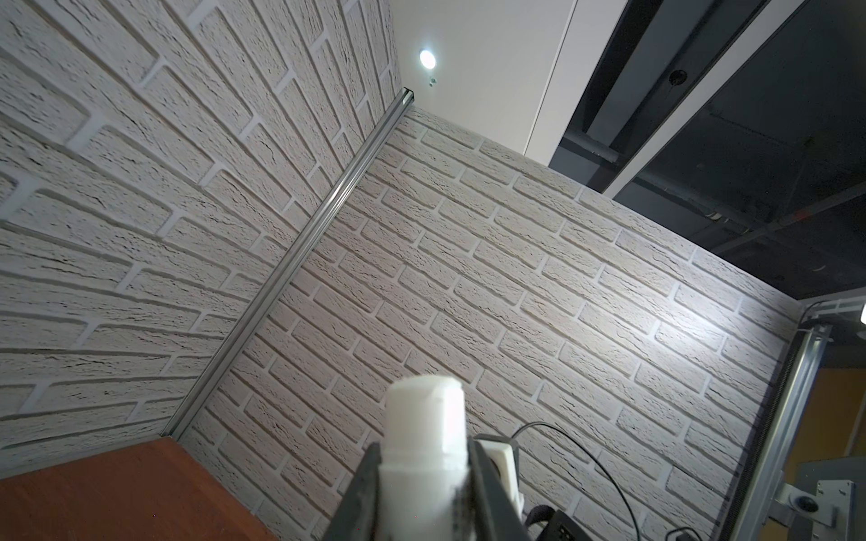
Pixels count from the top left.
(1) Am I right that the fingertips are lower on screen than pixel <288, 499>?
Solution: No
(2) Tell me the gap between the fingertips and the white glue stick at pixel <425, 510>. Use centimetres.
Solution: Roughly 2.2 cm
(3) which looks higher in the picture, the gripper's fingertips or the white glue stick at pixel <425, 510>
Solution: The gripper's fingertips
